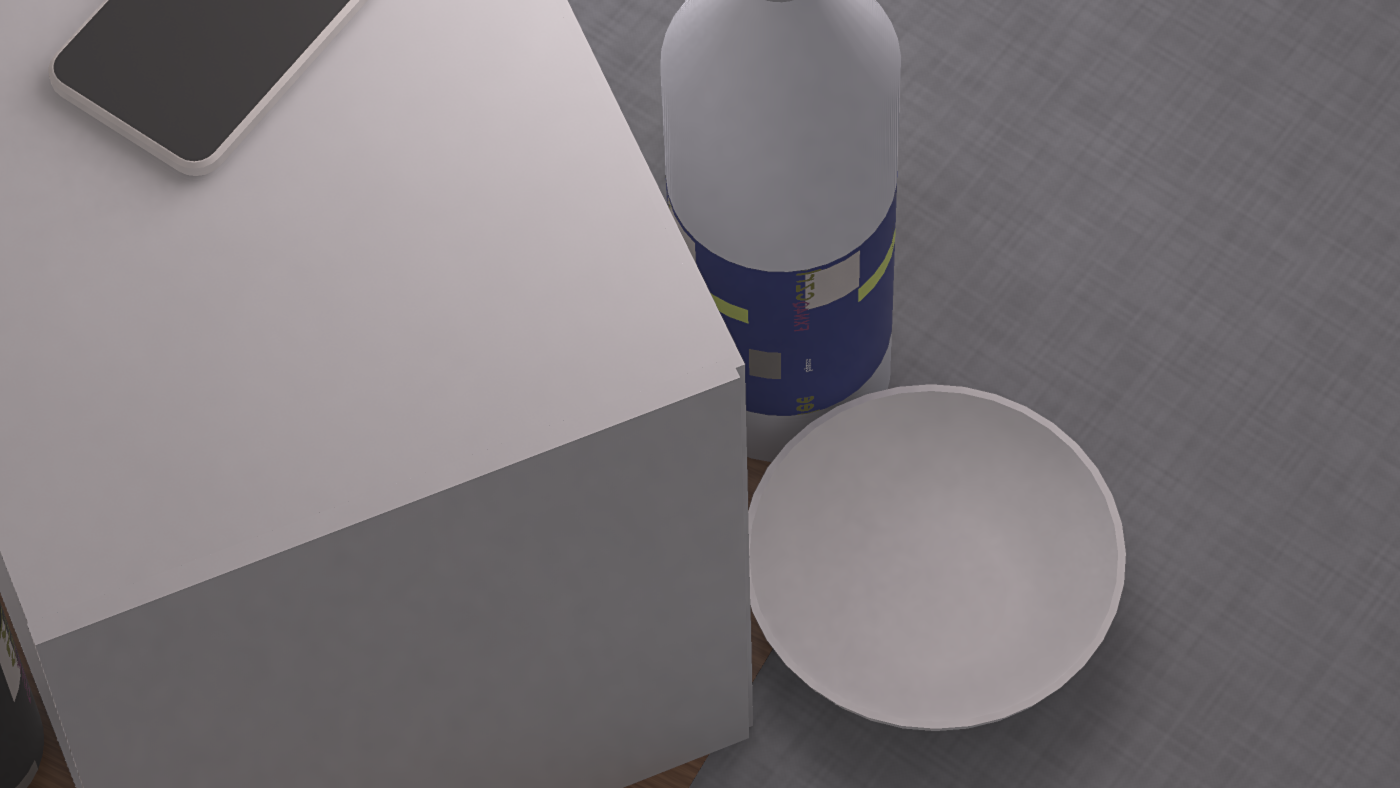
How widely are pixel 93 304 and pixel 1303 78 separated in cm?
60.8

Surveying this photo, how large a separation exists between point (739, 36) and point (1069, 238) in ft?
1.04

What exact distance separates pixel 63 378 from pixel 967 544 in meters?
0.44

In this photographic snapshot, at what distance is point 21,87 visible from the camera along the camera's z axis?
1629 mm

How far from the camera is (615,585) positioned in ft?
5.46

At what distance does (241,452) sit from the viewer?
1559mm

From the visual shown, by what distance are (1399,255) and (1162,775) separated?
257mm

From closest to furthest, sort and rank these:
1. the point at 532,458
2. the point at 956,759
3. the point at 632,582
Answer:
the point at 532,458 → the point at 632,582 → the point at 956,759

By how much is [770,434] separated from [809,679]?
11.8cm

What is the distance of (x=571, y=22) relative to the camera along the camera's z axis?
5.372ft

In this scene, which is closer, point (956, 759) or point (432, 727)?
point (432, 727)

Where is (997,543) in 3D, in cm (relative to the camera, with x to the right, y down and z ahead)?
(11.9, 6.0, 186.2)

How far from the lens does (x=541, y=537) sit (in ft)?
5.28

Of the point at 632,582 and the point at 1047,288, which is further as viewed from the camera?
the point at 1047,288

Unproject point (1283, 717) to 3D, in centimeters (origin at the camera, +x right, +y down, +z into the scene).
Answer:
(22.9, 12.7, 183.0)

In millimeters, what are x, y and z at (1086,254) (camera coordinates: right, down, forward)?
(160, -58, 1931)

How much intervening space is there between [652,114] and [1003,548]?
0.826 feet

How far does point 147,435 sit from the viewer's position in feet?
5.13

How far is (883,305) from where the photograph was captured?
1822 millimetres

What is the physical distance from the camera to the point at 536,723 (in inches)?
68.37

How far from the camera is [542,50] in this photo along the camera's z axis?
1.63 meters

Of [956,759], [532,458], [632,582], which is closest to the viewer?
[532,458]
